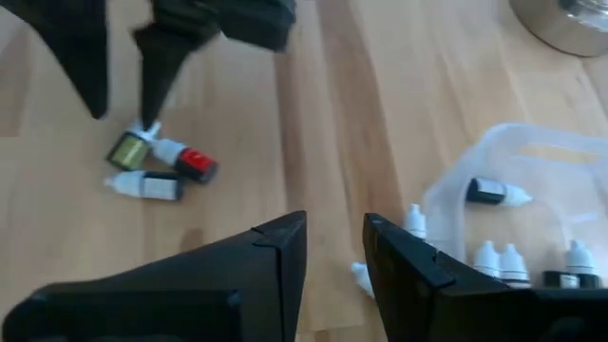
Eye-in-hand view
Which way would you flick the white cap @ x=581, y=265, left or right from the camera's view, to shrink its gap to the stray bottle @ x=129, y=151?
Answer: Left
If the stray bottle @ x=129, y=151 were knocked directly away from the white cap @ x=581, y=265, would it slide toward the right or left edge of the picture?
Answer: Left
